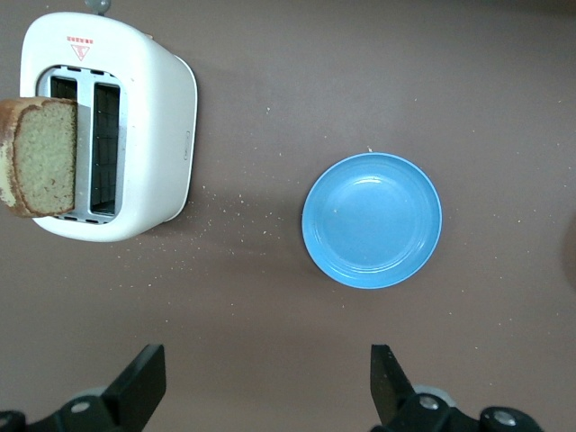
Query: Which way, up or down in the wrist camera picture, should the jaws move so they point straight at the bread slice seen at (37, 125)?
Result: up
Query: Which is closer, the toaster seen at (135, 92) or the blue plate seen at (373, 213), to the gripper fingertips?
Result: the toaster
Query: distance left right from fingers to the bread slice?
Result: 20.4 centimetres to the left
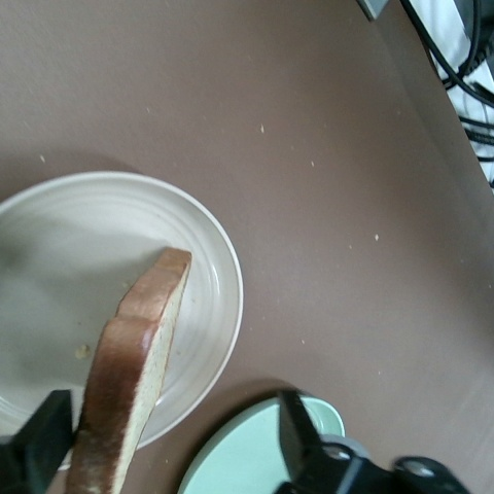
Query: Which way, up or down in the wrist camera picture, should the jaws move so they point straight at the bread slice?
Result: up
Query: distance left right from fingers to the bread slice?
Result: 1.4 centimetres to the left
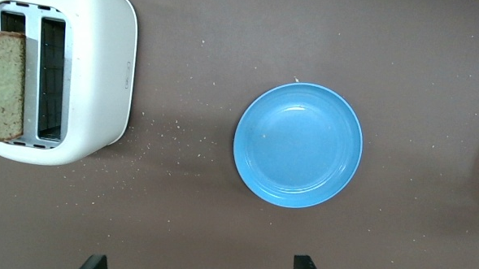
Query: Which way, up or down in the wrist camera picture, should the jaws move so they point straight at the blue plate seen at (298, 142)?
Result: up
Query: distance left right from fingers to the blue plate?
Result: 13.3 centimetres to the right
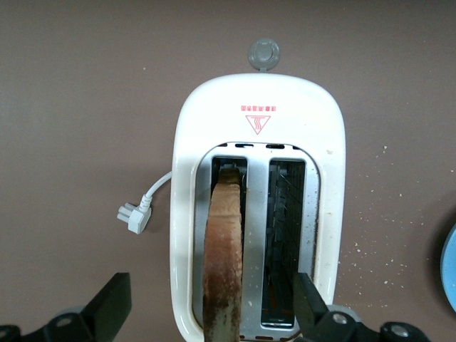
Query: Which way, up or down in the wrist camera picture, should the jaws move so they point straight at the bread slice?
Result: up
Query: distance left right from fingers to the bread slice?
Result: 0.7 centimetres to the right
